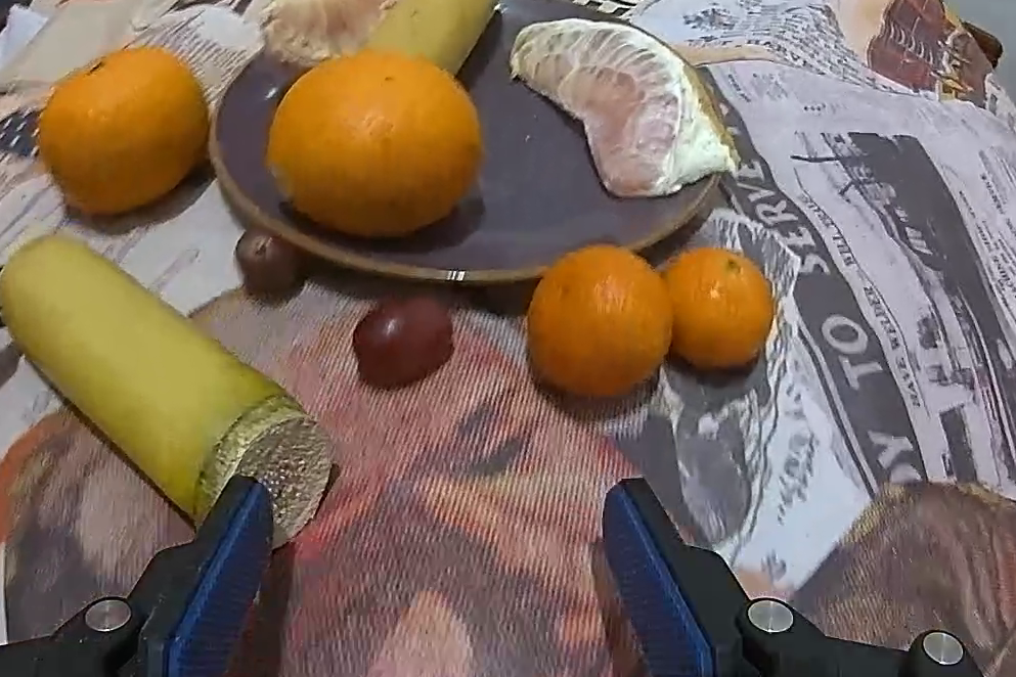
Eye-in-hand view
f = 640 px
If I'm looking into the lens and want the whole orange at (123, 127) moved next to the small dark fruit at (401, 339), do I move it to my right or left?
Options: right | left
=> left
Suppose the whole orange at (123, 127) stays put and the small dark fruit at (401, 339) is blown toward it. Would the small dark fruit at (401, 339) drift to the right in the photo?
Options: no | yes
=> no
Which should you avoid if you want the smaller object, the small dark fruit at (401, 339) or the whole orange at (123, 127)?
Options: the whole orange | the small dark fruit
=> the whole orange
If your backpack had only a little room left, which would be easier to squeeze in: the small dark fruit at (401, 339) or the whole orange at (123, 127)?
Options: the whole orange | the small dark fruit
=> the small dark fruit
